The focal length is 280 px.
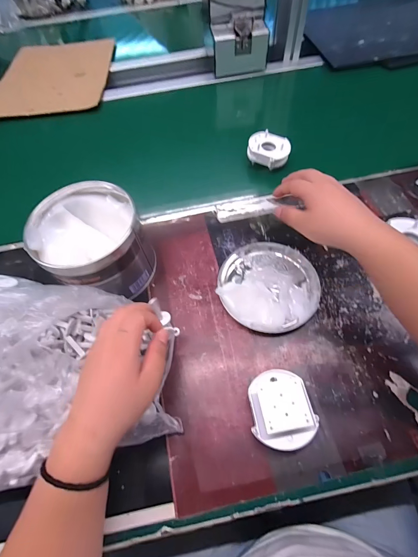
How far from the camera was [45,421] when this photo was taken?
0.870ft

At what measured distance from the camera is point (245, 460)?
0.28 m

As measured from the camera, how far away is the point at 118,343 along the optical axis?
9.55 inches

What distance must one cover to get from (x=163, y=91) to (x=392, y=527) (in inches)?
36.10

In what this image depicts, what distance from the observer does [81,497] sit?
0.24m

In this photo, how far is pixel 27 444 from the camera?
0.26m

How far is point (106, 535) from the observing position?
0.825 ft

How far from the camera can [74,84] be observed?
690mm

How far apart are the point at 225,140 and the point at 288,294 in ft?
1.91

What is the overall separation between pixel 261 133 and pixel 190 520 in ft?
1.78

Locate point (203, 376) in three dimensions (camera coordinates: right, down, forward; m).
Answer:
(-0.006, 0.115, 0.323)

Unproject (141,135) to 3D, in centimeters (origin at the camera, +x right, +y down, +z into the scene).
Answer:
(-17.4, -36.6, 71.0)

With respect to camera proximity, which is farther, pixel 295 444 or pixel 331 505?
pixel 331 505

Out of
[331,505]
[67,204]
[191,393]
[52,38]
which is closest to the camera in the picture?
[191,393]

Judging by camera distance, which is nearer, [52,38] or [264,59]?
[264,59]

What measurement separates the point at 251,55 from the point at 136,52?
0.80 m

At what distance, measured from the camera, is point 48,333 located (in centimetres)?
31.8

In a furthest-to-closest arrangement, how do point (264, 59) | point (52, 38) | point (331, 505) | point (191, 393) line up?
point (52, 38), point (264, 59), point (331, 505), point (191, 393)

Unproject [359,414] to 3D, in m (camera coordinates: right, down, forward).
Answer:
(0.159, 0.143, 0.293)

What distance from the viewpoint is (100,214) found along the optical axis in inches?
14.53

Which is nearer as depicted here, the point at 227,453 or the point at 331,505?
the point at 227,453

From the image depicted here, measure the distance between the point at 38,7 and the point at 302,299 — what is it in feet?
4.33

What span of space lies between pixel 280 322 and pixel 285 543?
27.3cm
